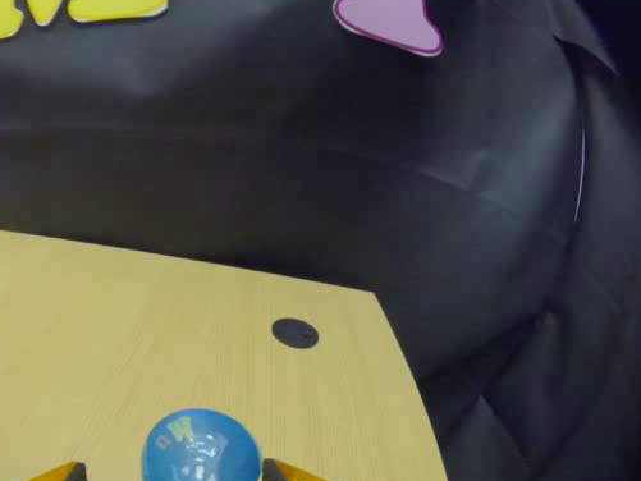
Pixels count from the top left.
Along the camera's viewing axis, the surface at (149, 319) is 39.4 centimetres out.
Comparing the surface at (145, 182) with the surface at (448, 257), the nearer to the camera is the surface at (145, 182).
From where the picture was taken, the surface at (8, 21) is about 36.9 centimetres away.
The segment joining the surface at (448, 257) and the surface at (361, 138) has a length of 23.3 centimetres.
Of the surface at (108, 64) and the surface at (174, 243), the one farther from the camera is the surface at (174, 243).
